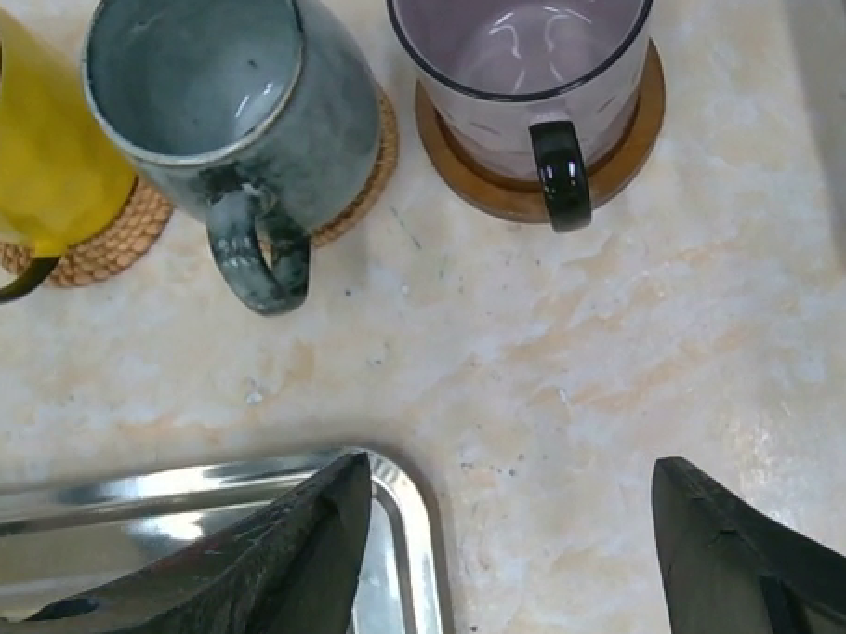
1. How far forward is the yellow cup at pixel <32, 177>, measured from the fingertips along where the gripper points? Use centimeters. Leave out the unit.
15.4
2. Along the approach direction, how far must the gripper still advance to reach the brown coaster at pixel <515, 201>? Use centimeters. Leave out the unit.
17.6
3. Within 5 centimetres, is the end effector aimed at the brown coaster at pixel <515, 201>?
nope
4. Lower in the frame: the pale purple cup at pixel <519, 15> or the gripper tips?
the gripper tips
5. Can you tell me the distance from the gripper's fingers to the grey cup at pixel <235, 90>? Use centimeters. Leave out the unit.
25.3
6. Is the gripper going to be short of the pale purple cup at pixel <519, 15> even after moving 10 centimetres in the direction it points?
yep
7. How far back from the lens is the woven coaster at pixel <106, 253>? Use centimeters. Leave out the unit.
33.4
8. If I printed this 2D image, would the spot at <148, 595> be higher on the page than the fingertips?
nope
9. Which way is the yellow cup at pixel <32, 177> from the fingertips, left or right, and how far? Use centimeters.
left: 18.6
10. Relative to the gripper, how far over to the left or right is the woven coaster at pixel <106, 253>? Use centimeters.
left: 19.1
